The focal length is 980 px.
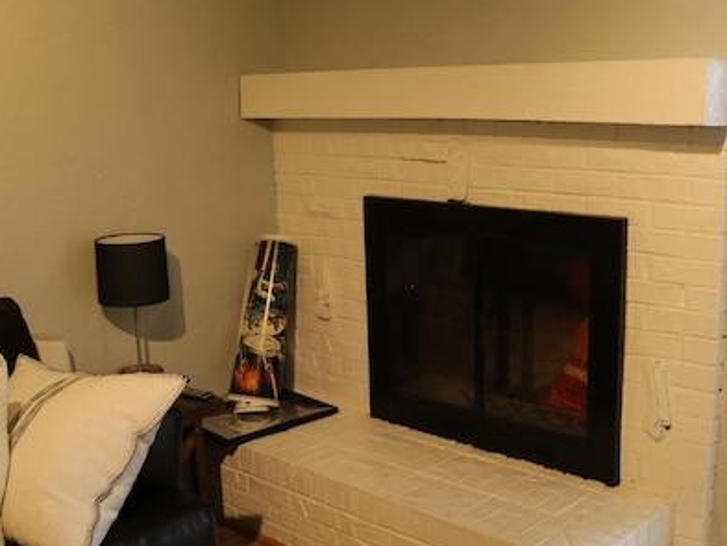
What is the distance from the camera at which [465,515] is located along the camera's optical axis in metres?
2.73

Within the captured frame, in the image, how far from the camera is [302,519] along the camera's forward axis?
3.12m

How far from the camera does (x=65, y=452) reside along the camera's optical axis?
226cm

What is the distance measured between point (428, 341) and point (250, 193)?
908mm

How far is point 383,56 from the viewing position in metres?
3.43

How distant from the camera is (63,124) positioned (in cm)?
313

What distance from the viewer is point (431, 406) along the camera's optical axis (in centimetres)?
335

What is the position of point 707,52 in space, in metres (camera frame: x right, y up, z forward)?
(0.91, 0.58, 2.63)

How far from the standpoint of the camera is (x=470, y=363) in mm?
3258

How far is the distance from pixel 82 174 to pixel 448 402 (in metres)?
1.43

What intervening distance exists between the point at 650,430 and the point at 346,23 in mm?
1758

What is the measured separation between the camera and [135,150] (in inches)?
132

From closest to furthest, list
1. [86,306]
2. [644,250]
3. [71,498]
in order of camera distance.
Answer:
[71,498], [644,250], [86,306]

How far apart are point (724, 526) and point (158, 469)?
1.58m

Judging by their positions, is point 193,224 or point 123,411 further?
point 193,224

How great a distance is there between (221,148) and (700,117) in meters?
1.78

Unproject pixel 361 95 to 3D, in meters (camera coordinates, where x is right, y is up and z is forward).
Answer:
(-0.01, 0.59, 3.29)

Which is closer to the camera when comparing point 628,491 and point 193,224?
point 628,491

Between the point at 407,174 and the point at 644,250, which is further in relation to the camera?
the point at 407,174

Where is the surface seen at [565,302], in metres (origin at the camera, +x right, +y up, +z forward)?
(0.61, -0.09, 2.99)

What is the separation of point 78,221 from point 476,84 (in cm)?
136

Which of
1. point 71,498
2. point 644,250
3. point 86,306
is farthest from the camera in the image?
point 86,306

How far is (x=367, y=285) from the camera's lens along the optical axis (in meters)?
3.52
